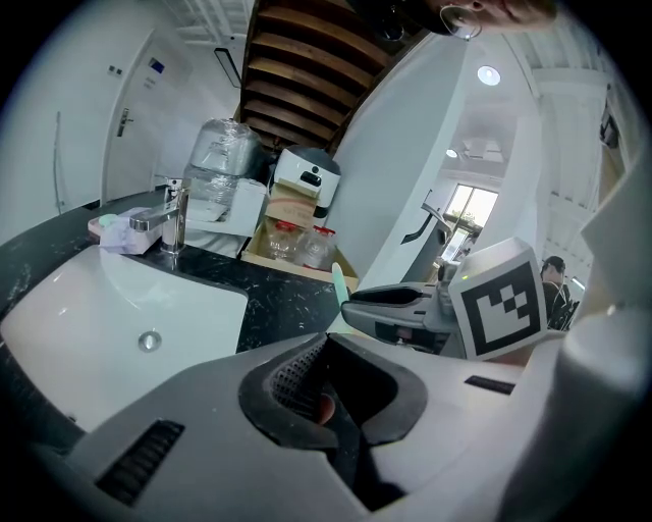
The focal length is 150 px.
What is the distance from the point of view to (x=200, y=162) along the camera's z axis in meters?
0.915

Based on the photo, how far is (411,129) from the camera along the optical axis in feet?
2.270

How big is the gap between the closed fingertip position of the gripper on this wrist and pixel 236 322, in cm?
21.2

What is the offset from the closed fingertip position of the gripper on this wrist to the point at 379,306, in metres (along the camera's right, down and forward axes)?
(0.049, -0.004, 0.046)

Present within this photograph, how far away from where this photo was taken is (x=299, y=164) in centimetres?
106.4

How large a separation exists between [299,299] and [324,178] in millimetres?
1102

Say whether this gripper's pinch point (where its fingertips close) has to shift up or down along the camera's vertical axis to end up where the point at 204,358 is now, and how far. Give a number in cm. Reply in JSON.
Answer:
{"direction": "down", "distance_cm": 8.3}

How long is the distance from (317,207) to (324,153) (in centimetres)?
44.6

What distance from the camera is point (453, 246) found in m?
5.273

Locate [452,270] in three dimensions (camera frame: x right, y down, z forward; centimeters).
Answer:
(12.7, 1.1, 12.8)

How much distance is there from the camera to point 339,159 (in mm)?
1806

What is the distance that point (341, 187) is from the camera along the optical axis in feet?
4.785

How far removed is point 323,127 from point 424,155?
170.5cm

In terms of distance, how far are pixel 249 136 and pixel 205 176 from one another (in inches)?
19.37

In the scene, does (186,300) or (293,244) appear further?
(293,244)

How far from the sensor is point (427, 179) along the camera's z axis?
611mm

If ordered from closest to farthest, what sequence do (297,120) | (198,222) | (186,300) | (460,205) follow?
(186,300) < (198,222) < (297,120) < (460,205)

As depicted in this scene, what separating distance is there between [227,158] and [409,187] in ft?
4.356

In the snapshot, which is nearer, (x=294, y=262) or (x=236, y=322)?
(x=236, y=322)

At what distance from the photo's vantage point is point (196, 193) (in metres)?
1.029

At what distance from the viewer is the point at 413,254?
113.3 cm

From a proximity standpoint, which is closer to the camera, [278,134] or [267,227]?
[267,227]

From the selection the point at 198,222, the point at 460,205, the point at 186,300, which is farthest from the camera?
the point at 460,205

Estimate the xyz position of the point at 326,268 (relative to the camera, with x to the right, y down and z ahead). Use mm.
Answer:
(7, 64, 1097)

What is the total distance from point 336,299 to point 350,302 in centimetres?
24.1

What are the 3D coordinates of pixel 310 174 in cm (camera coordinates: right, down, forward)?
(-11.8, -65.6, 110.2)

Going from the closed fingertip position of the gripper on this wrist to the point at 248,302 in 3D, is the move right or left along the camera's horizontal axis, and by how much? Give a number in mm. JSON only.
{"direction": "left", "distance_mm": 161}
